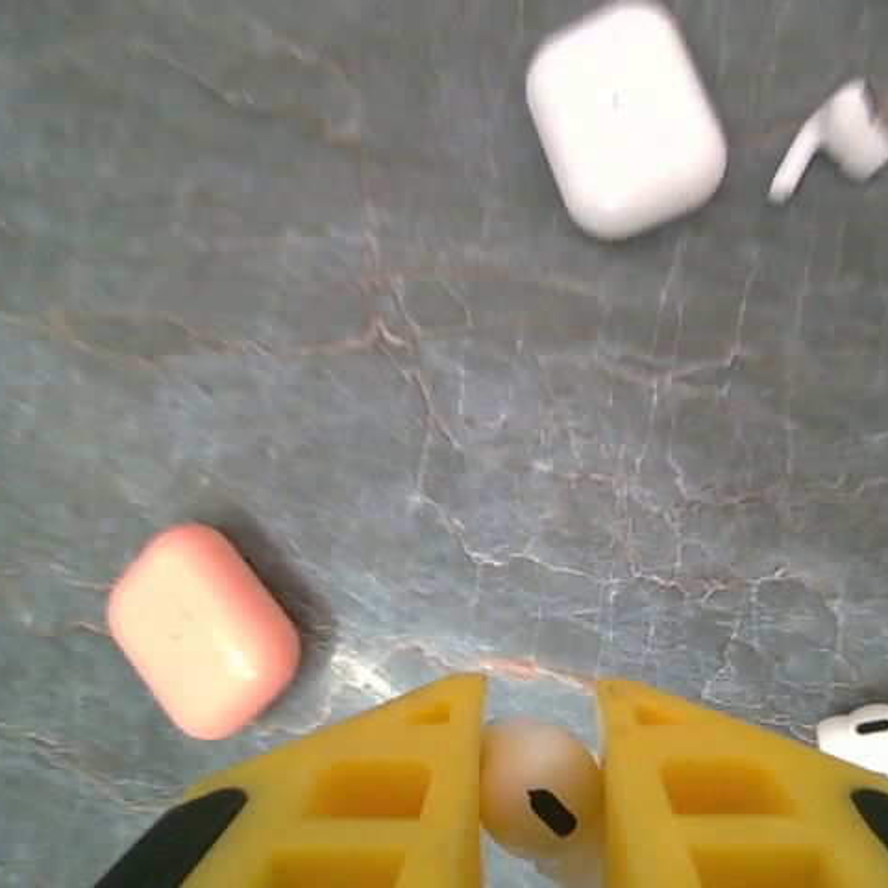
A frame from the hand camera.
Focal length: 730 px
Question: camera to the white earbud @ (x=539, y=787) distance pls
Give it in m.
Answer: 0.083

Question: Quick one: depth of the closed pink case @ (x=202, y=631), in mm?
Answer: 206

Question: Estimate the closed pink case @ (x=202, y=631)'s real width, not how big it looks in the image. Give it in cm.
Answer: 4.4

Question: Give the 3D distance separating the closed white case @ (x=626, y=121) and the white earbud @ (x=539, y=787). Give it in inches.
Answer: 6.4

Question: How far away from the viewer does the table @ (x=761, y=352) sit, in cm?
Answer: 19.3

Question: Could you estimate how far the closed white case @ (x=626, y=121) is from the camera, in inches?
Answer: 7.4

